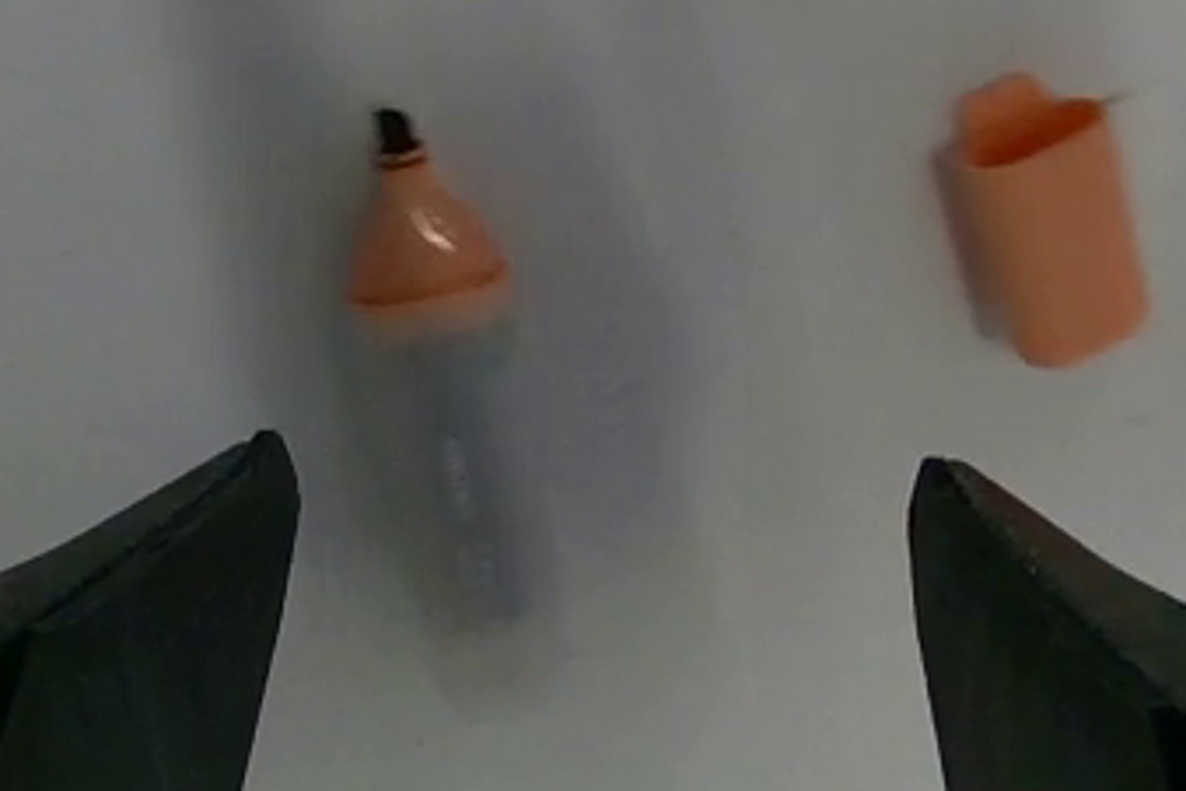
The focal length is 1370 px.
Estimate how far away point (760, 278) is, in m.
0.219
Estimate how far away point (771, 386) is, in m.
0.228
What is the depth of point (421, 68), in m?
0.191
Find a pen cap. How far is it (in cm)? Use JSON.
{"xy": [1037, 155], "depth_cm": 20.3}
